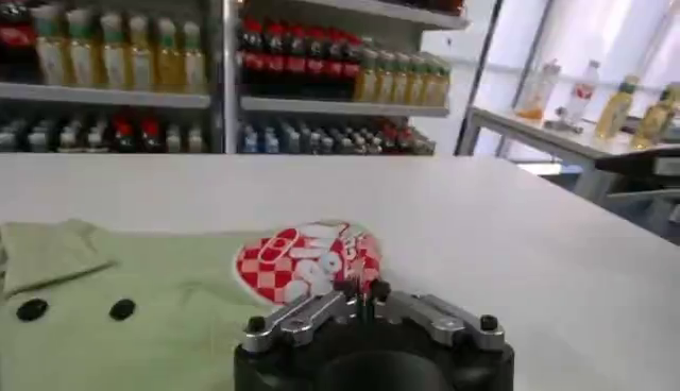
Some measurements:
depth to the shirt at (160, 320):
24.7 centimetres.
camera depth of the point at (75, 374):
20.5 centimetres.
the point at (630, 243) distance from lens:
47.8 centimetres.
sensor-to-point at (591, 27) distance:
243.0 centimetres.
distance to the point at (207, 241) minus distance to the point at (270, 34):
-82.1 centimetres.
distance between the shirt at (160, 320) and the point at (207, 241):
10.1 centimetres.
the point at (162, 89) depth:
109.0 centimetres.
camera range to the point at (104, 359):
21.5 centimetres.
